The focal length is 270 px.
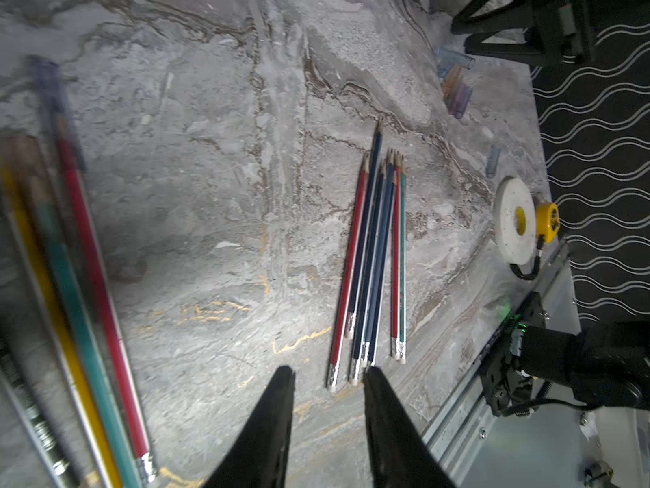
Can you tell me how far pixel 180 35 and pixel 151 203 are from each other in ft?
0.318

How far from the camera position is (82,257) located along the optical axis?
13.6cm

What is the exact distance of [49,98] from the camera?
0.130 m

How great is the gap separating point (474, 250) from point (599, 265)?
0.387 m

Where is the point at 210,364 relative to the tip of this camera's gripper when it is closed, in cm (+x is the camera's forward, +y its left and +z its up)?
(7.3, 7.2, -2.2)

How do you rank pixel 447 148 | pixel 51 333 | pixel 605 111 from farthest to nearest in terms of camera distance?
1. pixel 605 111
2. pixel 447 148
3. pixel 51 333

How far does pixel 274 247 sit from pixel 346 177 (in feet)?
0.282

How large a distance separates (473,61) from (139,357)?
0.457 meters

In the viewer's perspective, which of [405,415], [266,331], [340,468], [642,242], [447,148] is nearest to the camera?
[405,415]

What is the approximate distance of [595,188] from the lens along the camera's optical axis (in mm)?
481

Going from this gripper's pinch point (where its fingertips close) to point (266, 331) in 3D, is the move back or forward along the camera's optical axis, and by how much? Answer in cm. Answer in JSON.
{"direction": "forward", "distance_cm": 9.3}

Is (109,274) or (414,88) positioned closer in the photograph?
(109,274)

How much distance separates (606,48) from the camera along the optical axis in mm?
404

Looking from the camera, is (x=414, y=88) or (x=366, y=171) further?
(x=414, y=88)

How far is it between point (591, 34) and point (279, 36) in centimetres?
25.3

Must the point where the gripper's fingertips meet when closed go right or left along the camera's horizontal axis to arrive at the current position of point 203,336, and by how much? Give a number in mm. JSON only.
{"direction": "left", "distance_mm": 75}

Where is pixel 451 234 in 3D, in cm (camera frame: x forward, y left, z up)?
(31.8, -15.0, 1.1)

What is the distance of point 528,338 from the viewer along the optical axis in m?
0.370

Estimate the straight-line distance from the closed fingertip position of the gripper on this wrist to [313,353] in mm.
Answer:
119

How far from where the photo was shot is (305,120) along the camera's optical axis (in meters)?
0.208

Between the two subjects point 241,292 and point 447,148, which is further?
point 447,148

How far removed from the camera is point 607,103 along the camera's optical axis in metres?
0.427

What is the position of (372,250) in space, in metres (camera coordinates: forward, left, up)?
(0.239, -0.042, -0.004)

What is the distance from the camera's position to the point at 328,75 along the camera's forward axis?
0.219 meters

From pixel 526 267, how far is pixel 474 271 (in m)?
0.161

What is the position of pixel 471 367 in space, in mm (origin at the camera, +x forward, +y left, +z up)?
(337, -181, -141)

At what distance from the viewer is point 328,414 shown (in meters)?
0.219
